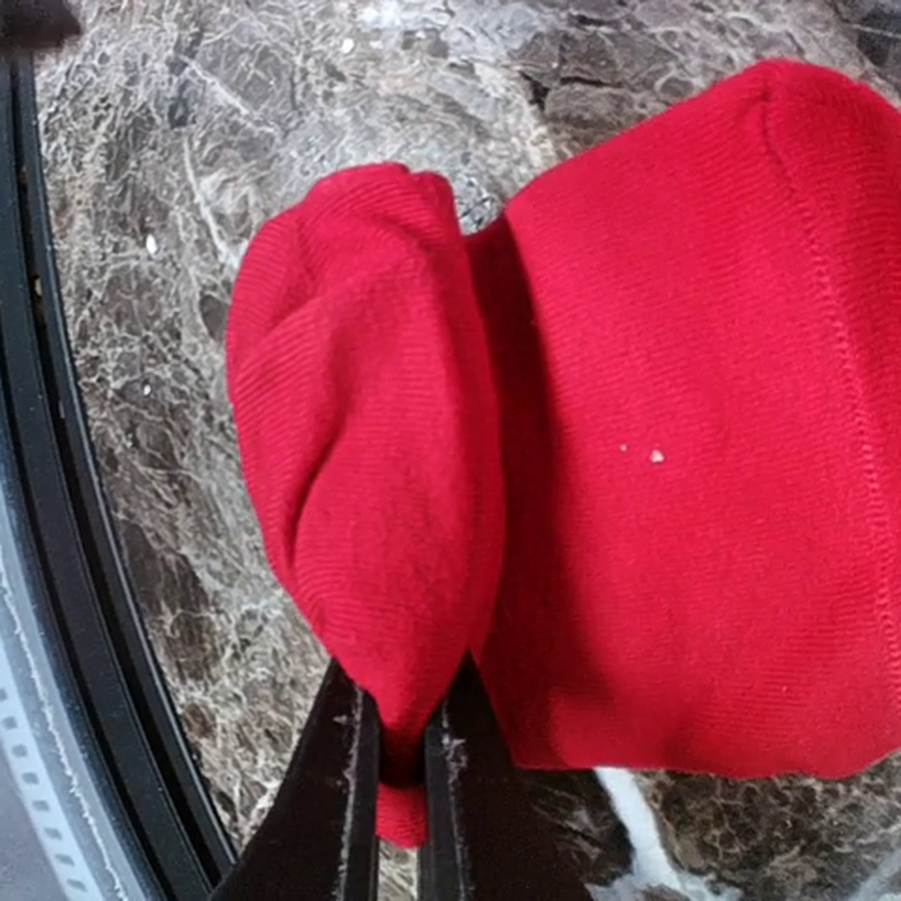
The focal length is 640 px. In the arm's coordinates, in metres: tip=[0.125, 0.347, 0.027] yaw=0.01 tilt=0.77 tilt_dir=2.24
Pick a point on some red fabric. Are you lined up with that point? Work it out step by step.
Red fabric: pixel (657, 442)
Where the gripper would land, going straight down: (468, 641)
Error right in the picture: about 0.031 m
Error up in the picture: about 0.032 m
Picture right, in the arm's axes = (cos(yaw), sin(yaw)) = (cos(0.01), sin(0.01)) = (1.000, 0.010)
Picture up, in the arm's axes = (-sin(yaw), cos(yaw)) = (-0.010, 1.000)
Move = error right * picture right + error up * picture up = 0.031 * (1.000, 0.010) + 0.032 * (-0.010, 1.000) = (0.031, 0.032) m
Goal = tip + move = (0.125, 0.347) + (0.031, 0.032) = (0.156, 0.379) m
Length of the move = sqrt(0.031^2 + 0.032^2) = 0.045 m
Lined up (within 0.02 m)? 0.045 >= 0.02, so no
